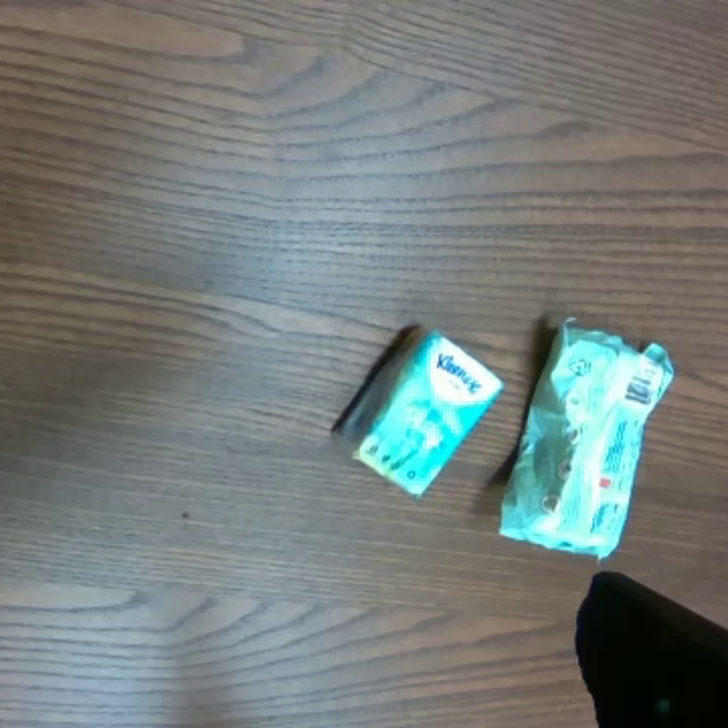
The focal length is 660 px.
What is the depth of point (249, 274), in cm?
32.8
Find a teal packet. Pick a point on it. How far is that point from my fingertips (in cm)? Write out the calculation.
Where the fingertips would meet: at (261, 597), depth ≈ 9.5 cm
Teal packet: at (603, 383), depth ≈ 34.3 cm
Ahead = object depth - fingertip depth = 34.3 - 9.5 = 24.8 cm
Right of the fingertips ≈ 17.7 cm
Down from the fingertips ≈ -2.4 cm
Distance = √(ahead² + right² + down²) = √(24.8² + 17.7² + (-2.4)²) = 30.6 cm
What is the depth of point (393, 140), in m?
0.328
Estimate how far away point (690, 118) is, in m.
0.352
